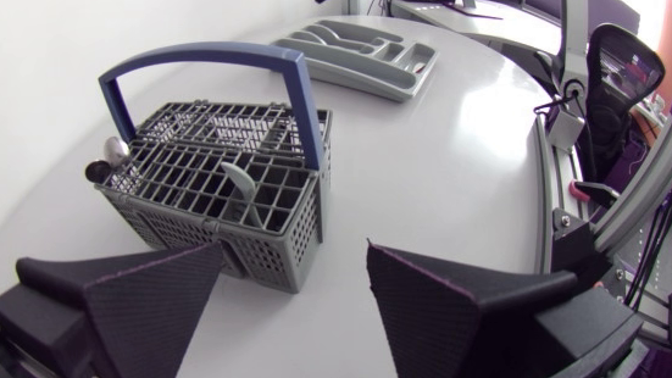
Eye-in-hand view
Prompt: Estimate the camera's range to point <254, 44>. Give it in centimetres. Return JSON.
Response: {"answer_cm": 15.1}

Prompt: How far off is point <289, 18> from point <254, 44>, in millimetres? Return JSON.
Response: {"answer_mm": 1052}

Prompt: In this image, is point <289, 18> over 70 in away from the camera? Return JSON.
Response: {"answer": false}

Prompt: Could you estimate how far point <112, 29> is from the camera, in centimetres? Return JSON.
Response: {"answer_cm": 41.4}

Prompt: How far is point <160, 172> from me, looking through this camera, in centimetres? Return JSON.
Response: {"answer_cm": 20.9}

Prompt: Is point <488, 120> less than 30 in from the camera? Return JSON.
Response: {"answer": true}

